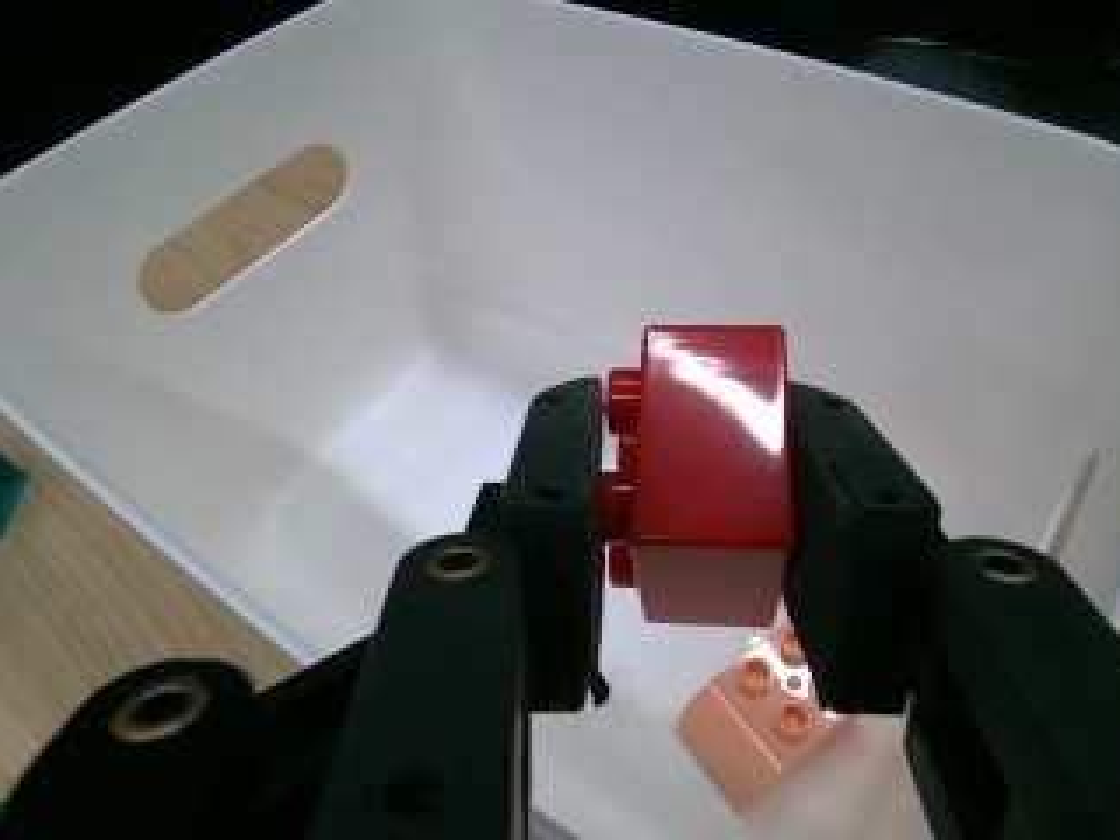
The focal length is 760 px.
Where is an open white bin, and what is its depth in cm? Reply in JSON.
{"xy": [1111, 264], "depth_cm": 17.6}
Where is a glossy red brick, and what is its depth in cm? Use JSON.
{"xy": [701, 474], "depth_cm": 9.4}
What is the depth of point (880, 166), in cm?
20.3
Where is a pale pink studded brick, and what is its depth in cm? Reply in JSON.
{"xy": [750, 722], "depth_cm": 22.3}
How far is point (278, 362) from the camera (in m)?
0.281
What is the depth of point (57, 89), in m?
0.659
